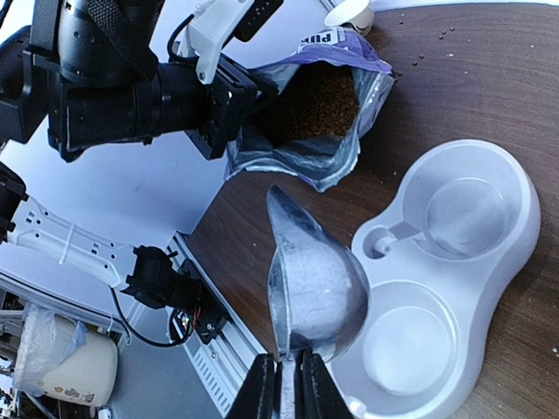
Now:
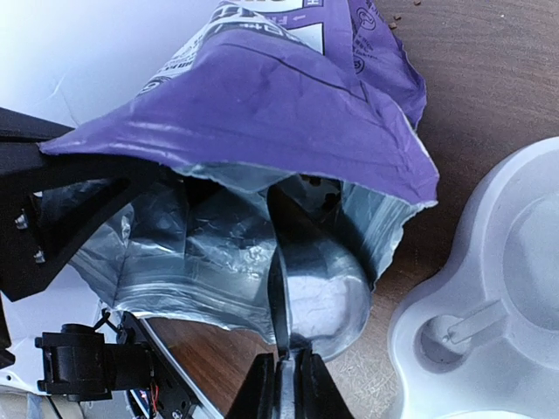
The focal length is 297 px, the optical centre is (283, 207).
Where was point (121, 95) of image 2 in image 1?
hidden
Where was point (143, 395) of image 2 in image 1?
[183, 322]
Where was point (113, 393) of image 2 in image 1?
[156, 326]
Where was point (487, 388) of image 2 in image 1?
[399, 267]
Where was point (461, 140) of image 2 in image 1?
[418, 150]
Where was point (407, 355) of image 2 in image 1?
[358, 249]
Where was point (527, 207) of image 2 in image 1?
[446, 184]
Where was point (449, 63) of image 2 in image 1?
[422, 105]
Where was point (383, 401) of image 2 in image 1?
hidden
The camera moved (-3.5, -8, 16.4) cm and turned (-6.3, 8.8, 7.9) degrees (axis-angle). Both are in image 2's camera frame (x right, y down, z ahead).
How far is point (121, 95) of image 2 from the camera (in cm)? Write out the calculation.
Match in image 1: hidden, so can't triangulate
Estimated depth ≈ 40.5 cm
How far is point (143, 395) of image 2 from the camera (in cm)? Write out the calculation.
Match in image 1: (183, 322)
Lens distortion: too large to triangulate
Estimated depth ≈ 33.2 cm
